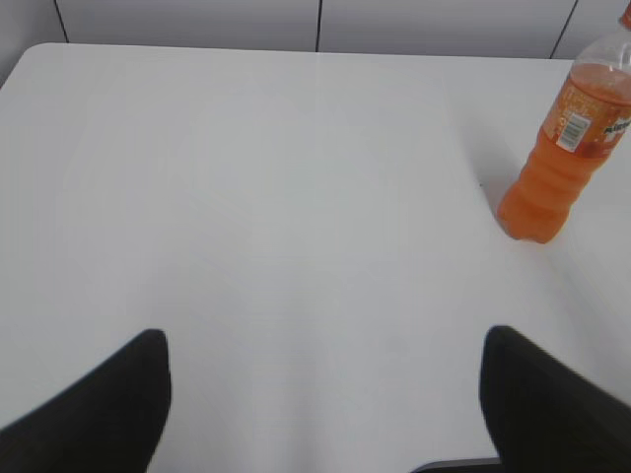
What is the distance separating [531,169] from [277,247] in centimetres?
22.4

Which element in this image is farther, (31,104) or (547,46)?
(547,46)

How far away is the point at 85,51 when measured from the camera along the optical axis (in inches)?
23.17

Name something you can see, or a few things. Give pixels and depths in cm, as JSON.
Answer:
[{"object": "bottle", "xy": [567, 163], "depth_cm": 38.4}]

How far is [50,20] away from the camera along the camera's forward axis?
626 millimetres

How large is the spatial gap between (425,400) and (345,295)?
0.315 feet

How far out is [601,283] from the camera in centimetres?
41.4

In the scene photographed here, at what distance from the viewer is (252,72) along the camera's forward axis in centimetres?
59.5

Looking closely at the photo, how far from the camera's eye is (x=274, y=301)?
1.214 ft

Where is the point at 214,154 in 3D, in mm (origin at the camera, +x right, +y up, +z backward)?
(-104, 68, -482)

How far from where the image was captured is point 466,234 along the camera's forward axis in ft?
1.439

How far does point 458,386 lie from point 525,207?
175 millimetres

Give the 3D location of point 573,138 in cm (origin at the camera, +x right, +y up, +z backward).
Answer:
(19.4, 6.4, -37.1)

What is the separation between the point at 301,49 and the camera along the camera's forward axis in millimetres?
712

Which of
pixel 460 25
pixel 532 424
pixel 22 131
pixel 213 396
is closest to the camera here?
pixel 532 424

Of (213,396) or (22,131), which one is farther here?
(22,131)

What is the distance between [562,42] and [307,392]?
2.191ft

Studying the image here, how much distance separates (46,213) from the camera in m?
0.408
